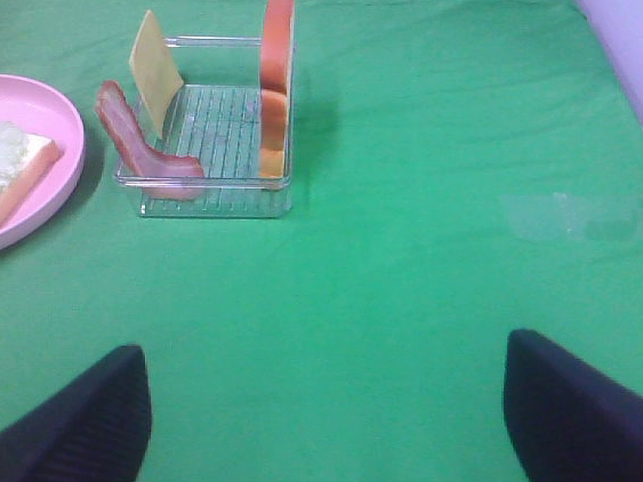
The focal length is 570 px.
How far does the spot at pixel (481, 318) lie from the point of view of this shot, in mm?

405 millimetres

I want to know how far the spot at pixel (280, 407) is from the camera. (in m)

0.360 metres

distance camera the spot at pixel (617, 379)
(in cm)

37.8 centimetres

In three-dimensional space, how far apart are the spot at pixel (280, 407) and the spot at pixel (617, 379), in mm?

219 millimetres

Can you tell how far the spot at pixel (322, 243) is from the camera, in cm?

44.2 centimetres

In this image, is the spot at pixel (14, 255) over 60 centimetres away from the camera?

no

